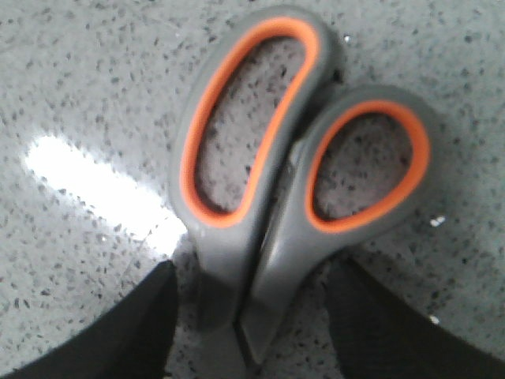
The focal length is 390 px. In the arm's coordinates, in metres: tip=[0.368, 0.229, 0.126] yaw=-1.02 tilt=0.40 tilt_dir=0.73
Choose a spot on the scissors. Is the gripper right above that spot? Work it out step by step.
Scissors: pixel (237, 261)
Where the gripper would land: (258, 284)
Error right in the image ~ -0.006 m
Error up in the image ~ 0.007 m
Image right, in the arm's axes = (cos(yaw), sin(yaw)) = (cos(-1.02), sin(-1.02)) = (0.523, -0.852)
Image up, in the arm's axes = (-sin(yaw), cos(yaw)) = (0.852, 0.523)
Move = error right * image right + error up * image up = -0.006 * (0.523, -0.852) + 0.007 * (0.852, 0.523) = (0.003, 0.009) m
New position = tip + move = (0.368, 0.229) + (0.003, 0.009) = (0.371, 0.238) m
Distance to move = sqrt(0.003**2 + 0.009**2) = 0.009 m
Lined up (within 0.02 m)? 0.009 < 0.02, so yes
